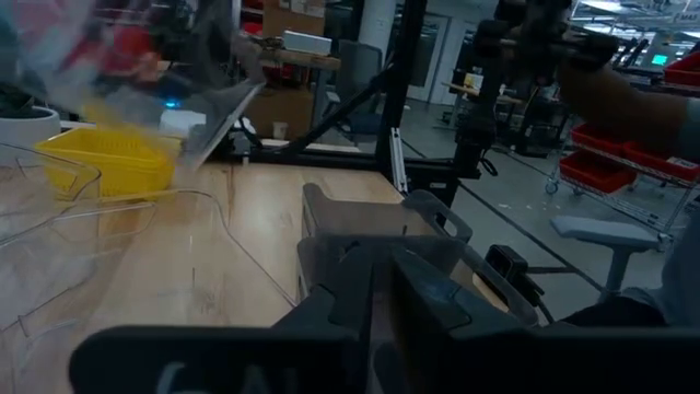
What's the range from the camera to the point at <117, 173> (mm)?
490 mm from the camera.
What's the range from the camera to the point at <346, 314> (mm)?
64 mm from the camera.
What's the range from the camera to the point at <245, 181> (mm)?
650 mm from the camera.
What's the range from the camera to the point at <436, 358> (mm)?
65 mm from the camera.
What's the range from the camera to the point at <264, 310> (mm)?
374 mm from the camera.
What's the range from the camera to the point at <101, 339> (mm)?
34 mm from the camera.
